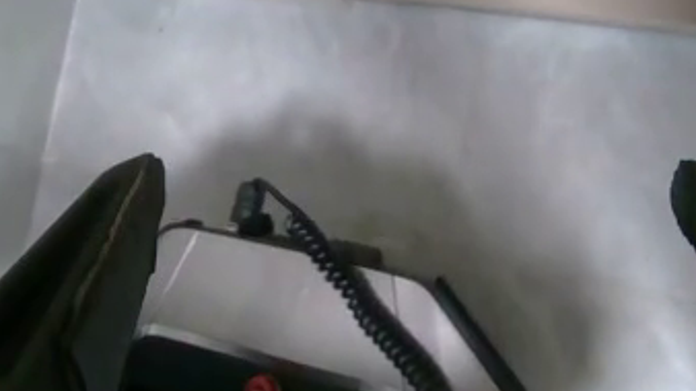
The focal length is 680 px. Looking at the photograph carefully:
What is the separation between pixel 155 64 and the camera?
910mm

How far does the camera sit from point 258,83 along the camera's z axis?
34.06 inches

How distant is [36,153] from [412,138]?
52.9 centimetres

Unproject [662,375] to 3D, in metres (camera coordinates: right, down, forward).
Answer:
(0.324, 0.187, 0.690)

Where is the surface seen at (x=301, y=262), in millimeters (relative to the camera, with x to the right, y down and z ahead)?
(-39, 56, 572)

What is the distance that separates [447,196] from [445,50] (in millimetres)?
173

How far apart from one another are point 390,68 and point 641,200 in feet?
1.05

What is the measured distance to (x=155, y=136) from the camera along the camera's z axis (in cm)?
90.4

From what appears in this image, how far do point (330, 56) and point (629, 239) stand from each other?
0.41m

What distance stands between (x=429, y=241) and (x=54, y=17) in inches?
22.99

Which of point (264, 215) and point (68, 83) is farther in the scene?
point (68, 83)

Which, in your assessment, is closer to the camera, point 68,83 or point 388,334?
point 388,334

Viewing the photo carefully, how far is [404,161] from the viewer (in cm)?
79.9

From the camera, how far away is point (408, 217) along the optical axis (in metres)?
0.79

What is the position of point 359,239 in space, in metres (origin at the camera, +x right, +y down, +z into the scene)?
(0.014, 0.053, 0.808)

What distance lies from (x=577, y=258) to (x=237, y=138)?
435 mm

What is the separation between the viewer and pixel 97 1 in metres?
0.94

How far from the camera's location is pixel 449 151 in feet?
2.57

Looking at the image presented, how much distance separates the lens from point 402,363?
20.70 inches

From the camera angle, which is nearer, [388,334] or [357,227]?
[388,334]

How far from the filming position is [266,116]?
85.9cm
